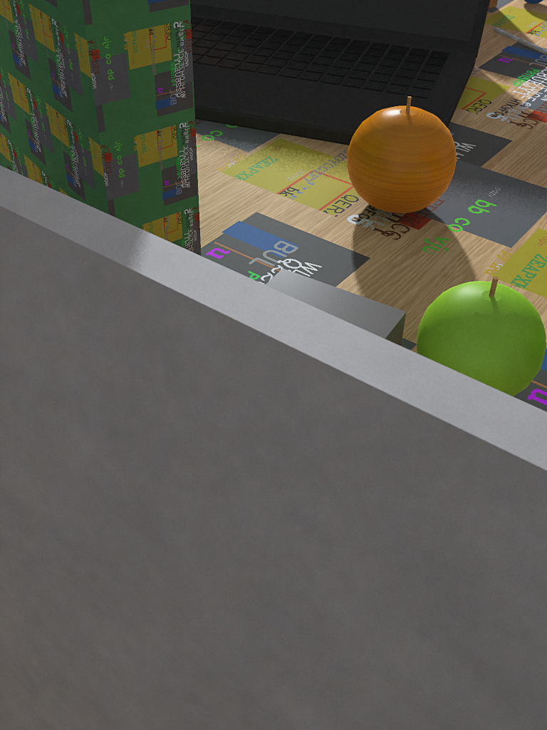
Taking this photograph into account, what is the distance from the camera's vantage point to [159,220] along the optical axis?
1.450 ft

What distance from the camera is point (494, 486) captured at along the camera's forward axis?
0.215 metres

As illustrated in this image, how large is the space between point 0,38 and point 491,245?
1.050 ft

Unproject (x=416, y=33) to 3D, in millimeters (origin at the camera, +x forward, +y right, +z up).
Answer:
(768, 135, 314)

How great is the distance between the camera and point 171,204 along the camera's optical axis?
0.441 m

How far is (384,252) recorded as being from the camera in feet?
1.698

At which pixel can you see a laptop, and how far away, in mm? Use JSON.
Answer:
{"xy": [330, 61], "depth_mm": 731}

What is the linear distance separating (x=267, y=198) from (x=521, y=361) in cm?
25.2

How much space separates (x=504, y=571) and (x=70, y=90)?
12.05 inches

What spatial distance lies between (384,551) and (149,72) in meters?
0.257

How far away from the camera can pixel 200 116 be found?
0.658m

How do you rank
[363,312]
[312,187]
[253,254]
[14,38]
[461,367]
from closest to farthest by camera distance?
[461,367]
[363,312]
[14,38]
[253,254]
[312,187]

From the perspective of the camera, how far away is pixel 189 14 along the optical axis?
1.266 ft

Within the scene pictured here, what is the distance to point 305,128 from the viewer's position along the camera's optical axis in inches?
24.96

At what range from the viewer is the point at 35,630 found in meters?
0.552

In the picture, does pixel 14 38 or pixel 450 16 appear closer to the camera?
pixel 14 38

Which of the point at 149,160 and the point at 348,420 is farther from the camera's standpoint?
the point at 149,160

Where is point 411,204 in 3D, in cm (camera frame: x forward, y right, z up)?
(52.8, 9.0, 10.5)
